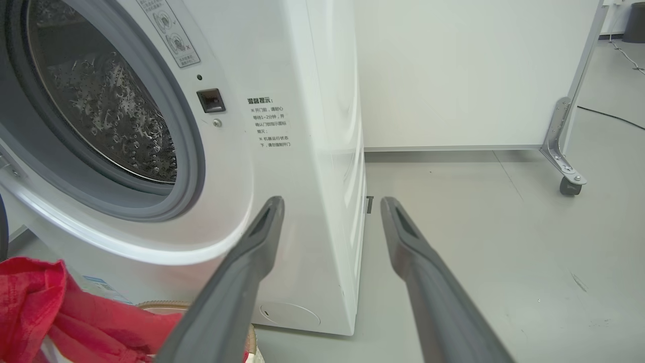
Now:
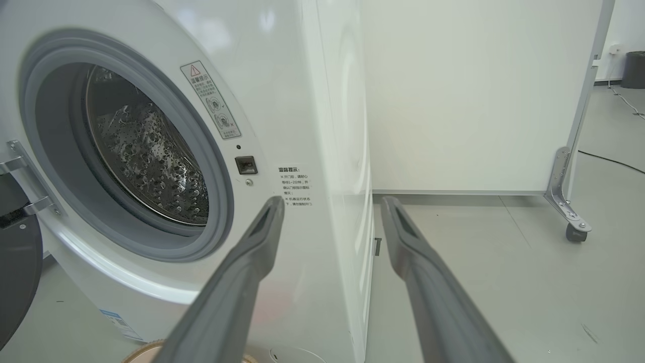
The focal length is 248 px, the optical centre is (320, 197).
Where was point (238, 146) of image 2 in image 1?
[198, 76]
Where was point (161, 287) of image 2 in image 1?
[140, 249]
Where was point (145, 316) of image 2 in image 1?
[129, 280]
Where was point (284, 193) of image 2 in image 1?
[257, 132]
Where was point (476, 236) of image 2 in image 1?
[469, 192]
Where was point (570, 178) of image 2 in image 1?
[568, 131]
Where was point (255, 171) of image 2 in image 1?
[222, 108]
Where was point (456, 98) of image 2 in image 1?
[455, 41]
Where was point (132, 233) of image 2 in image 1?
[100, 193]
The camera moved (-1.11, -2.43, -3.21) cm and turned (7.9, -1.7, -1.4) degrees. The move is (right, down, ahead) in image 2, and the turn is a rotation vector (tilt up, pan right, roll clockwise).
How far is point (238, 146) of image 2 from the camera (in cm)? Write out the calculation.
Match in image 1: (198, 76)
Lens distortion: small
Corrected for the turn = (198, 76) rotated by (-7.9, 1.7, 1.4) degrees = (216, 115)
Disparity in y = 115 - 146 = -31 px
Pixels from centre = 115 - 197 = -82 px
Depth = (focal length * move down - pixels from centre * move ahead) / disparity = (248 * (-2.43) - (-82) * (-3.21)) / (-31) = (-602.64 - 263.22) / (-31) = -865.86 / (-31) = 27.9 cm
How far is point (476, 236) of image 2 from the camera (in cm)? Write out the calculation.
Match in image 1: (469, 192)
Lens distortion: small
Corrected for the turn = (469, 192) rotated by (-7.9, 1.7, 1.4) degrees = (480, 230)
Disparity in y = 230 - 236 = -6 px, too small to triangulate
Depth by eye ≈ 81.9 cm
